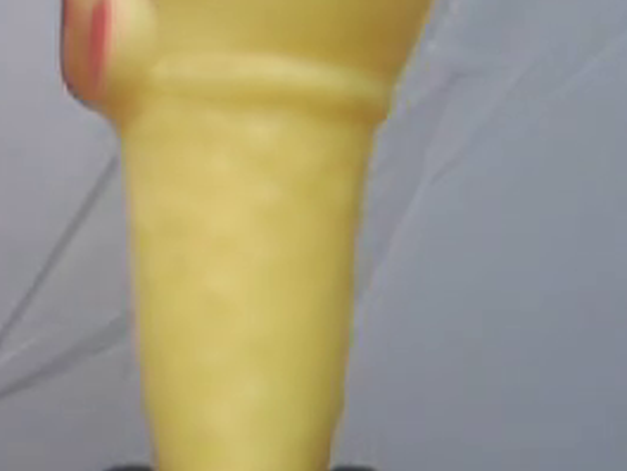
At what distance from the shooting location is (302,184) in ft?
0.348

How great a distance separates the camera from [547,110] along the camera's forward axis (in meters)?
0.489

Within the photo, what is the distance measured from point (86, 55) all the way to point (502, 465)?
471mm

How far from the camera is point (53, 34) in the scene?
1.272 ft

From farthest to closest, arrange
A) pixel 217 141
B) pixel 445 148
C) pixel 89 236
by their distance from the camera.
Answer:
1. pixel 445 148
2. pixel 89 236
3. pixel 217 141

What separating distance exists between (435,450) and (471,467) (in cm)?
2.4

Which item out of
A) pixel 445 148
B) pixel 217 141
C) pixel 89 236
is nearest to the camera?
pixel 217 141

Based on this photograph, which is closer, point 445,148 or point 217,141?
point 217,141

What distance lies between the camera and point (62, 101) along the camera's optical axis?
0.397 meters

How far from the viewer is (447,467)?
0.539 metres

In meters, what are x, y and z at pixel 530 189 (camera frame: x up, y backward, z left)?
(0.020, -0.501, -0.091)

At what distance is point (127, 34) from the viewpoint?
10.8cm

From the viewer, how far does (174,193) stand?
0.107 m

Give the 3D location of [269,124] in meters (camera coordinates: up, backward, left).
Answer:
(0.010, -0.105, 0.004)

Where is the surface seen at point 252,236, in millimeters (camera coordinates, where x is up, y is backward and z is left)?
(0, -105, 5)

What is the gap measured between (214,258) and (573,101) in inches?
16.14

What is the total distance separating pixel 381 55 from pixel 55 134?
12.13 inches

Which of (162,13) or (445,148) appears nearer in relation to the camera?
(162,13)

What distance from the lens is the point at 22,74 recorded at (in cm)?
38.8

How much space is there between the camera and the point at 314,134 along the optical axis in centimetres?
10.6

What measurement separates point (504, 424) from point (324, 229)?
0.454 metres

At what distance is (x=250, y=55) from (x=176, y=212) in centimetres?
1.6

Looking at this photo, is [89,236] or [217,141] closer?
[217,141]
